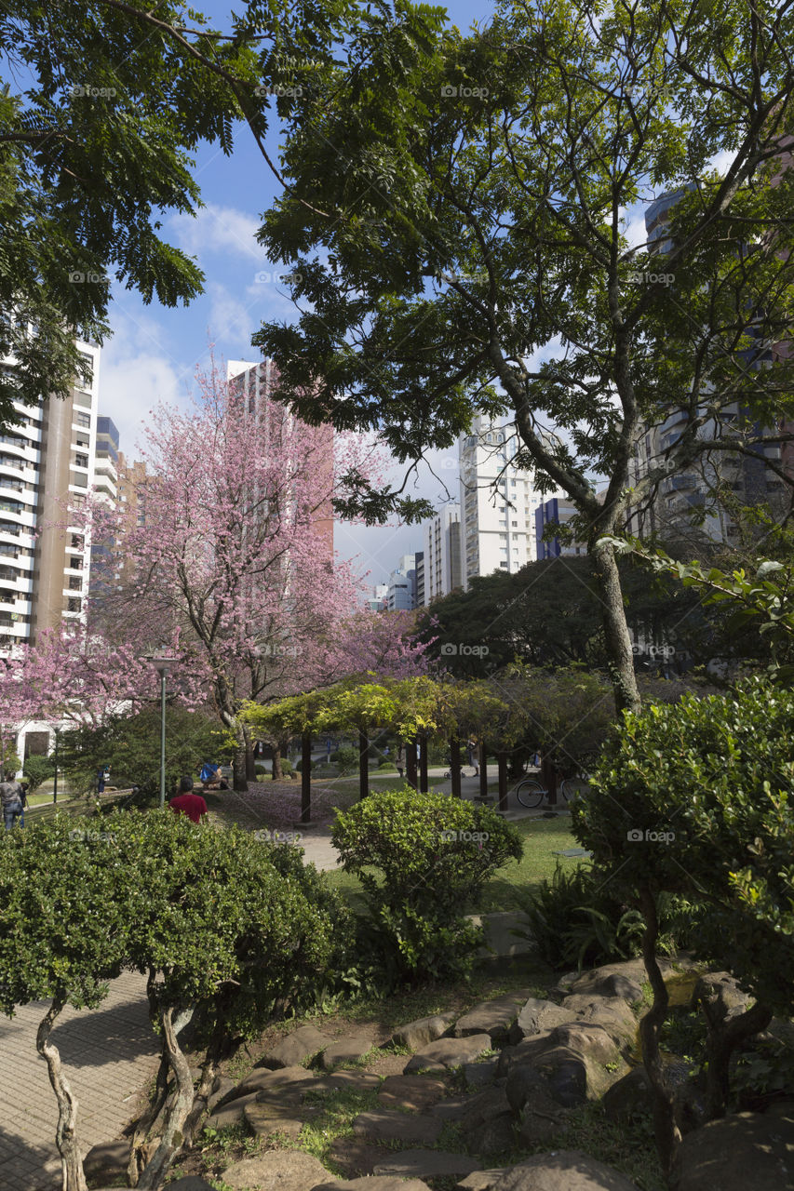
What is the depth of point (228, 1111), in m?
4.20
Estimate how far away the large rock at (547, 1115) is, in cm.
343.9
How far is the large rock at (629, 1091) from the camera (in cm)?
347.3
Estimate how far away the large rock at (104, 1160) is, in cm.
405.5
